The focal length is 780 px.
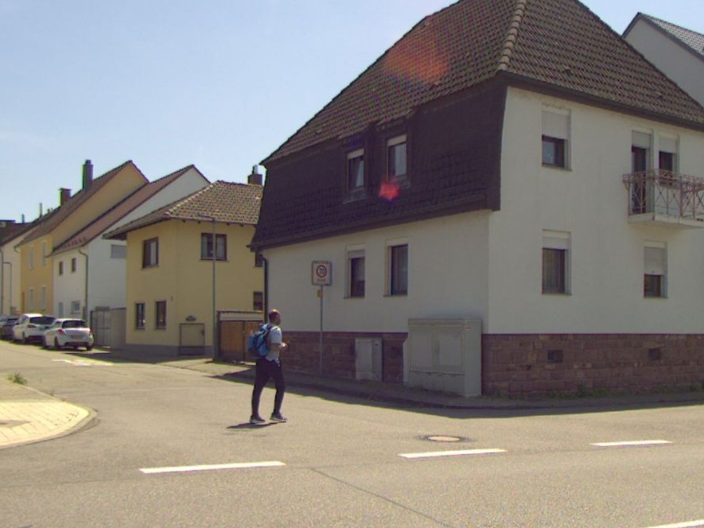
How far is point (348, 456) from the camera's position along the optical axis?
8.55m

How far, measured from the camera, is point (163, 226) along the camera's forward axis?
111ft

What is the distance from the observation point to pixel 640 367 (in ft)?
65.7

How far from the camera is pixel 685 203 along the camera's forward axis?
69.9 ft

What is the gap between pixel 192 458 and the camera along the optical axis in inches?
323

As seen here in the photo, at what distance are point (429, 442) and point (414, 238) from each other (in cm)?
991

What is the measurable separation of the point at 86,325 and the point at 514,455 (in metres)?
33.1

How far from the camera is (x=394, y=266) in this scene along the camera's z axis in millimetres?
20880

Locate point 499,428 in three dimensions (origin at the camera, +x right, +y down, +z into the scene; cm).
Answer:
(219, 234, 1144)

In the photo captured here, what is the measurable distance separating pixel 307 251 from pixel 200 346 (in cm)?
1131

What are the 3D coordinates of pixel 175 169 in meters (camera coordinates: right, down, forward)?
(-10.56, -5.34, 47.46)

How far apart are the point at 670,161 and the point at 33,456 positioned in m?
18.4

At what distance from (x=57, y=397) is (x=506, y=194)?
10345 mm

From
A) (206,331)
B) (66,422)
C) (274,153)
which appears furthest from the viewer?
(206,331)

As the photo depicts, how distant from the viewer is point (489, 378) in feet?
56.4

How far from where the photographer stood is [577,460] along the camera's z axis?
8.64 meters

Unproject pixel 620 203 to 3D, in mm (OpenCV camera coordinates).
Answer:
(6770, -1459, 19879)

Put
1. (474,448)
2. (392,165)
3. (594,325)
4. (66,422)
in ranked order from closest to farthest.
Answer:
1. (474,448)
2. (66,422)
3. (594,325)
4. (392,165)

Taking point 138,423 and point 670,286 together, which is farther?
point 670,286

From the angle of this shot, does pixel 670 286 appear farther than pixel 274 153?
No

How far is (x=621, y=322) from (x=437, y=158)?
6.22m

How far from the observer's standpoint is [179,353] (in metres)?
31.5

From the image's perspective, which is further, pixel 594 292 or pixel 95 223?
pixel 95 223
